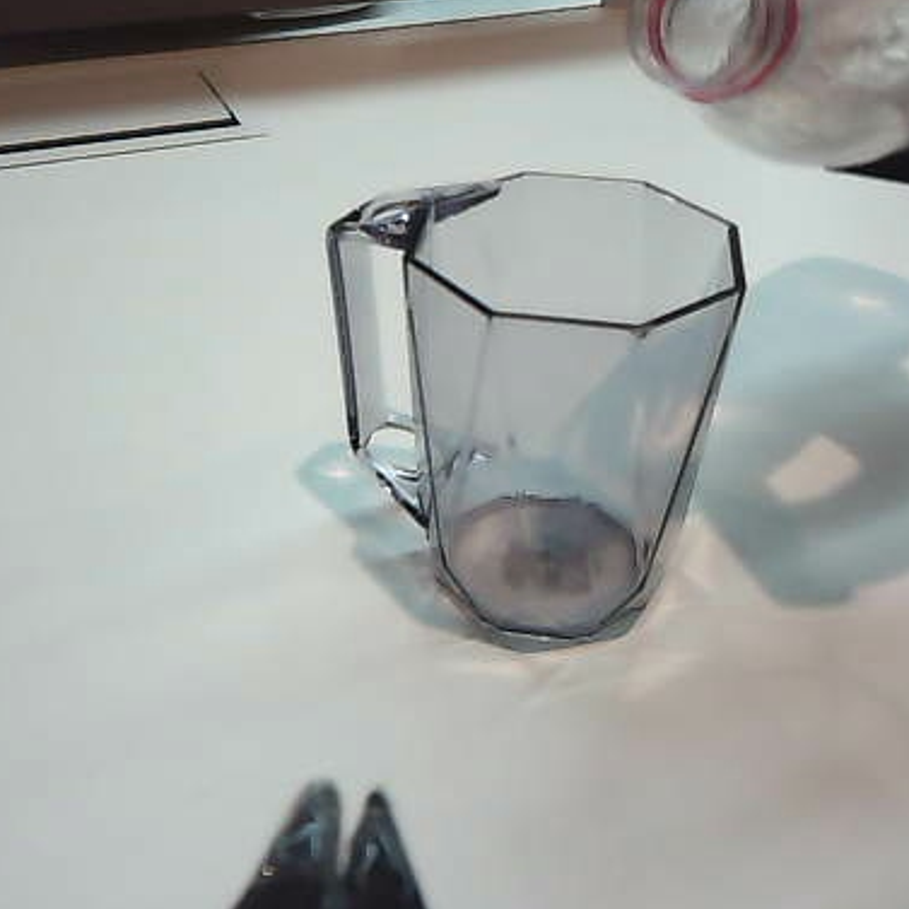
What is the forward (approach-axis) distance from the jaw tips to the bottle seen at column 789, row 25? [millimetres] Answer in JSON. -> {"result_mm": 184}
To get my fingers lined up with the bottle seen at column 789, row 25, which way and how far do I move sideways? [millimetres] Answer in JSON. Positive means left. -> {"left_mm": -80}
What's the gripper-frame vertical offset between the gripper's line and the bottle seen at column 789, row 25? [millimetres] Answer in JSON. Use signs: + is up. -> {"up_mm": 34}
